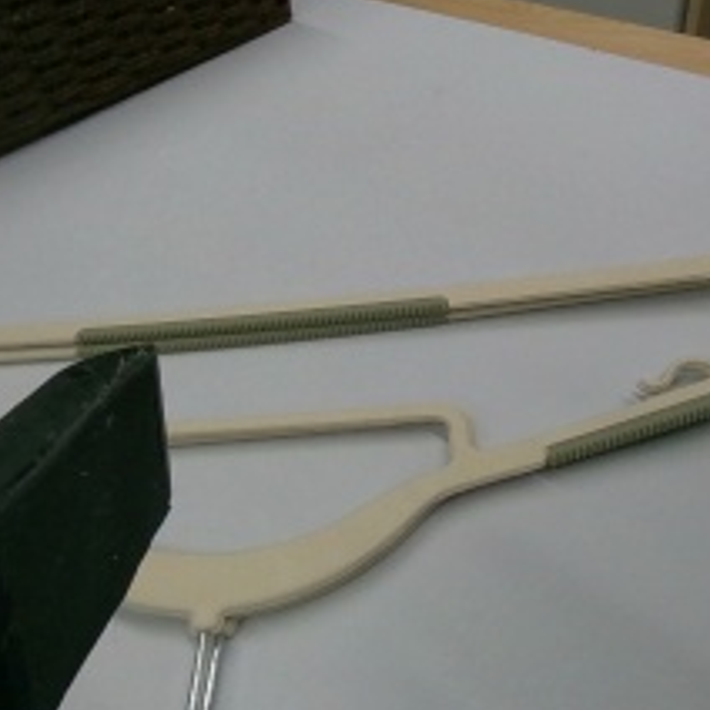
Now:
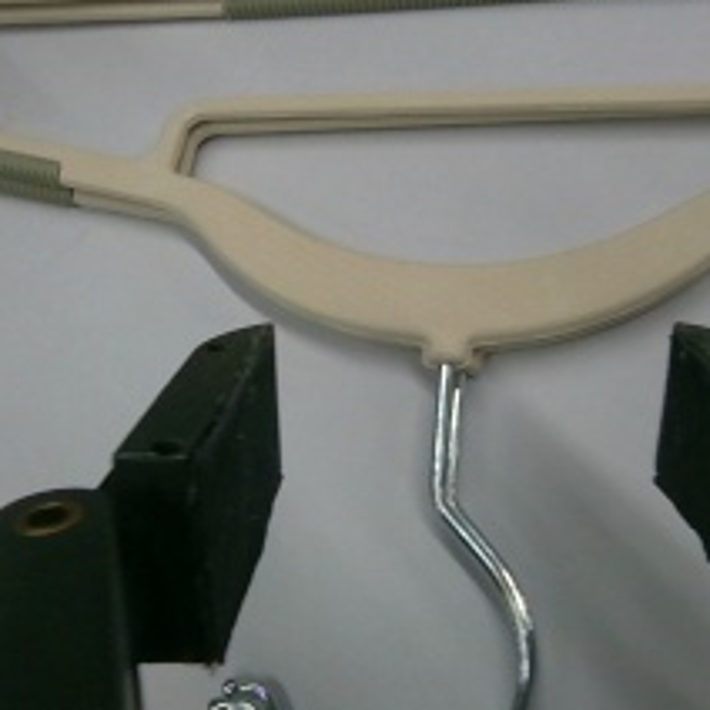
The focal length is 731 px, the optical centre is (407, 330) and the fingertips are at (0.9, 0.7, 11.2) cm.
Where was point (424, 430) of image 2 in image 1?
[187, 684]
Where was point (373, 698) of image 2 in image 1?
out of view
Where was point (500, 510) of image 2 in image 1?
out of view
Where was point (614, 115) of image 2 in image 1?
[344, 429]
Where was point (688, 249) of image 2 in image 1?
[379, 530]
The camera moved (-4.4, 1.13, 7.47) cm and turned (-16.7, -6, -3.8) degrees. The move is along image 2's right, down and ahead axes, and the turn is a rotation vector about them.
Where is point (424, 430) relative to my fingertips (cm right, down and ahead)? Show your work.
Match in image 1: (187, 684)
Lens distortion: small
Without the rotation = (187, 684) rotated by (16.7, 6, 3.8) degrees = (270, 431)
Shift in x = 270 - 424 = -154 px
Pixels from centre = 270 - 407 = -137 px
Depth = (focal length × move right - pixels from centre × move ahead) / shift = (731 × (-4.4) - (-137) × 7.47) / (-154) = (-3216.4 - (-1023.39)) / (-154) = -2193.01 / (-154) = 14.2 cm
Right of the camera = (x - centre x) × depth / focal length = (424 - 407) × 14.2 / 731 = 0.3 cm
Down from the camera = (y - centre y) × depth / focal length = (430 - 330) × 14.2 / 731 = 1.9 cm
From the fingertips = (right, down, depth) - fingertips = (0.3, 1.9, 14.2) - (0.9, 0.7, 11.2) = (-0.6, 1.2, 3.0) cm
Between the fingers? no
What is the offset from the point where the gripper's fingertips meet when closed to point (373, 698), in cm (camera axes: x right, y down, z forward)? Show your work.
Match in image 1: out of view, so can't triangulate
Depth ≈ 11.8 cm
Right of the camera = (x - centre x) × depth / focal length = (373 - 407) × 11.8 / 731 = -0.5 cm
Down from the camera = (y - centre y) × depth / focal length = (698 - 330) × 11.8 / 731 = 5.9 cm
From the fingertips = (right, down, depth) - fingertips = (-0.5, 5.9, 11.8) - (0.9, 0.7, 11.2) = (-1.4, 5.2, 0.6) cm
Between the fingers? no
